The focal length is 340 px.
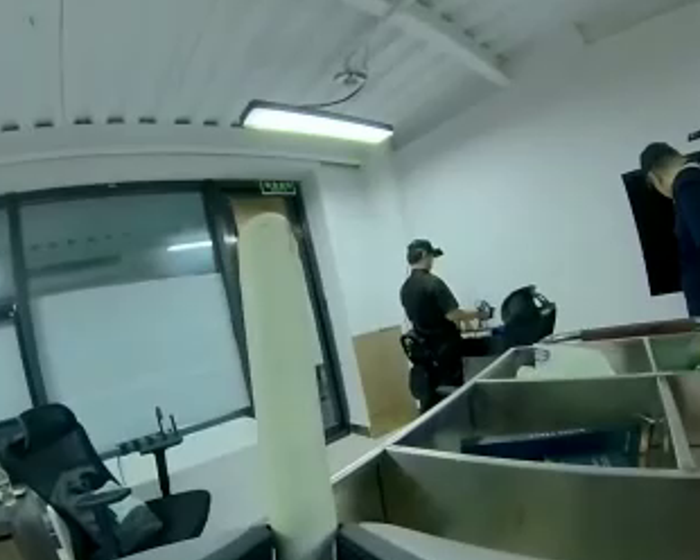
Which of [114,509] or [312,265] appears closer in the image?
[114,509]

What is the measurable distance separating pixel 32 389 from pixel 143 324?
3.227 feet

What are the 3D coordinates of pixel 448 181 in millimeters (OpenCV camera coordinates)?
(1012, -1027, 3553)

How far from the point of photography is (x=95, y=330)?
2155 millimetres

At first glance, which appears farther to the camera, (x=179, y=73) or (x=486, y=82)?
(x=486, y=82)

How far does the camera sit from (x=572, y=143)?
8.566 ft

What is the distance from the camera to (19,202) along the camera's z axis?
6.453ft

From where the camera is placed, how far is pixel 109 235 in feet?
7.869

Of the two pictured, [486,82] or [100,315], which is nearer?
[100,315]

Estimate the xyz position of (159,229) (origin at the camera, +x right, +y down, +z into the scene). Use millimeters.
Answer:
(-1609, -489, 2687)

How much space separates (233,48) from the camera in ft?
6.599

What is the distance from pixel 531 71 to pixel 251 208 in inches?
112.31

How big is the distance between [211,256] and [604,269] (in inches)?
130.64

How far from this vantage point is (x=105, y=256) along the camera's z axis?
7.667 feet

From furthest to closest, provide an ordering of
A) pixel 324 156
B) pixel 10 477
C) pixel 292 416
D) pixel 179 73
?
1. pixel 324 156
2. pixel 179 73
3. pixel 10 477
4. pixel 292 416

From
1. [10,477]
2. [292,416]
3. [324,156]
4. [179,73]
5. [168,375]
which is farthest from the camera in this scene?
[324,156]

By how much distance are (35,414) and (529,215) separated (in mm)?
3727

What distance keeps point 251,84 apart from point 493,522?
114.55 inches

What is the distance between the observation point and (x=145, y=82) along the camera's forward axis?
1.984 m

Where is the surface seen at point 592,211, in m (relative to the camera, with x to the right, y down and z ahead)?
(1.952, -0.619, 2.552)

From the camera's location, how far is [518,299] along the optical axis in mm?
1744

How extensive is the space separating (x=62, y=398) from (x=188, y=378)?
3.322ft

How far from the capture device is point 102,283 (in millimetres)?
2278
